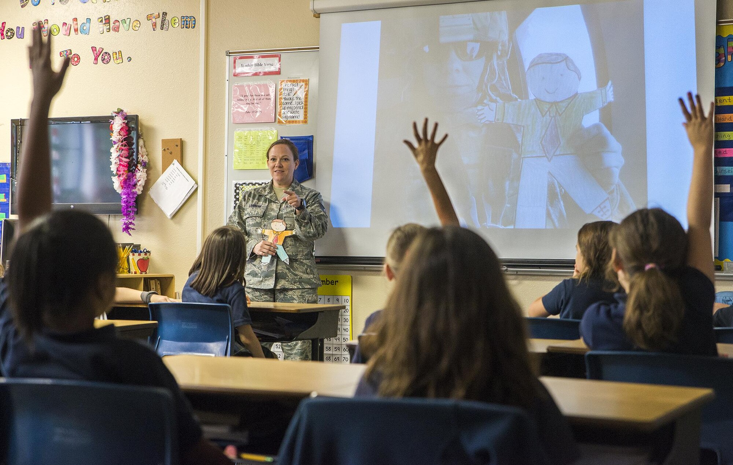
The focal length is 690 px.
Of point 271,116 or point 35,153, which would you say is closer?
point 35,153

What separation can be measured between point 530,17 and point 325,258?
205 cm

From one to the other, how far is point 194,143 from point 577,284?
341 centimetres

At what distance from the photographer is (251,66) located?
4953 mm

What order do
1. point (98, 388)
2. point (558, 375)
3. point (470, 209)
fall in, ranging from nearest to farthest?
1. point (98, 388)
2. point (558, 375)
3. point (470, 209)

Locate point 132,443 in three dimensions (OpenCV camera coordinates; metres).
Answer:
(-0.37, 0.33, 1.08)

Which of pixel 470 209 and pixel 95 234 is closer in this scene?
pixel 95 234

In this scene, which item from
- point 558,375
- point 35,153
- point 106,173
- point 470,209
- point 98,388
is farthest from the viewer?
point 106,173

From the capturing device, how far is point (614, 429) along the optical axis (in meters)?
1.21

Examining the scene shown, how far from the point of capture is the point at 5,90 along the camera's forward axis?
5613 millimetres

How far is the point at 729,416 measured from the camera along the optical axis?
1.59m

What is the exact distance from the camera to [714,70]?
3.88 metres

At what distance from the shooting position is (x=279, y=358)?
474 cm

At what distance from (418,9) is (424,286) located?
3.88 metres

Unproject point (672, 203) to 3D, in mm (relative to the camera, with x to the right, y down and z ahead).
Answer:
(1759, -164, 3957)

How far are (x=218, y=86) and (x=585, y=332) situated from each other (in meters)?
3.89

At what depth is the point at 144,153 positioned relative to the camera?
5.20 m

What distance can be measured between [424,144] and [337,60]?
2.61 metres

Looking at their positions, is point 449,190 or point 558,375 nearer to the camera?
point 558,375

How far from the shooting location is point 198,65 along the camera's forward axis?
5.15 metres

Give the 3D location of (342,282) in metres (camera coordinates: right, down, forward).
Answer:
(-0.17, 0.34, 4.73)

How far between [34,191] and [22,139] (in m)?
4.51

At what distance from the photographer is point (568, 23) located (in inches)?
166
